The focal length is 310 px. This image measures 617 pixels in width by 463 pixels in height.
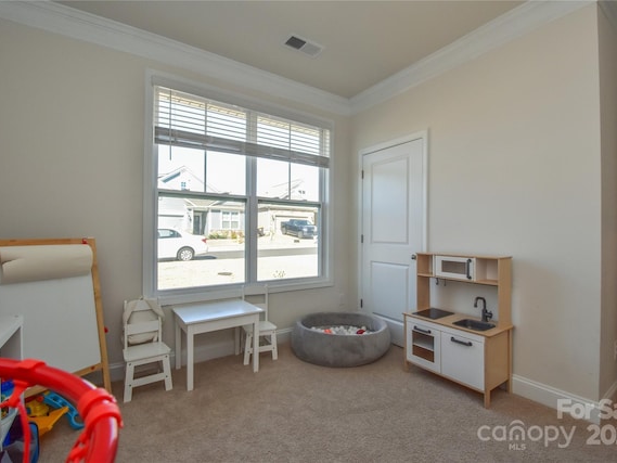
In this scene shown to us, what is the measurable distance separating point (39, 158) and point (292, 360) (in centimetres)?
259

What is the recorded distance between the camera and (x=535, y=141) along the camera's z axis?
2232 millimetres

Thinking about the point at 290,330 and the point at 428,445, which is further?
the point at 290,330

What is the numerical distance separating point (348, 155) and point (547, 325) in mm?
2716

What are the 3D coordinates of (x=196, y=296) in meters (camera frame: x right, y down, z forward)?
(-1.04, 0.61, 3.00)

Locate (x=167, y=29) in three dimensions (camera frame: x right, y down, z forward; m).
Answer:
(-1.15, -1.65, 2.63)

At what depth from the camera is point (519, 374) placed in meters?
2.28

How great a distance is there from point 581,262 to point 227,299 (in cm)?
289

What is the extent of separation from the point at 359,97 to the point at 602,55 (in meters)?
2.24

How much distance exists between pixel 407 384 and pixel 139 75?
11.1ft

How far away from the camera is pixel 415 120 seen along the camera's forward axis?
312 centimetres

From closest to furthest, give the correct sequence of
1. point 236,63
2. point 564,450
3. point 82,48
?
point 564,450 → point 82,48 → point 236,63

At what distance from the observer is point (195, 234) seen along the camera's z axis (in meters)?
3.06

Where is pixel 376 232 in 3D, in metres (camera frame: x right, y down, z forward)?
(0.79, 0.01, 3.57)

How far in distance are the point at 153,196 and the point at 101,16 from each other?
4.62 ft

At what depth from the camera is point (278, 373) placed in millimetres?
2710

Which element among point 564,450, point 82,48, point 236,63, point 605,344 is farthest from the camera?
point 236,63

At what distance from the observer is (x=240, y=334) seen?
3.17 m

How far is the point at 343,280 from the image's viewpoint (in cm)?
393

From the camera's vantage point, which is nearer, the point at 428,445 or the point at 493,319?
the point at 428,445

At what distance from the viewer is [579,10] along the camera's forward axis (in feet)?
6.62

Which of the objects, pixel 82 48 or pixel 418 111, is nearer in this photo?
pixel 82 48

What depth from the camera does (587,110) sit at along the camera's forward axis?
1.98 m
